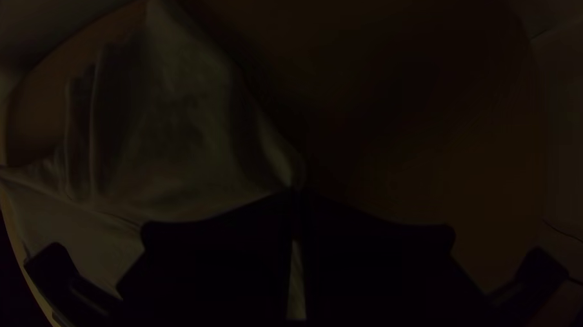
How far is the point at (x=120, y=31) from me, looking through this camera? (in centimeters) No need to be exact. 10
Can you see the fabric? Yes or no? Yes.
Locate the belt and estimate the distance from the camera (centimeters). Not found.
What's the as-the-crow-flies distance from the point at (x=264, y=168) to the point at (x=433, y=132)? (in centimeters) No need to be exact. 11
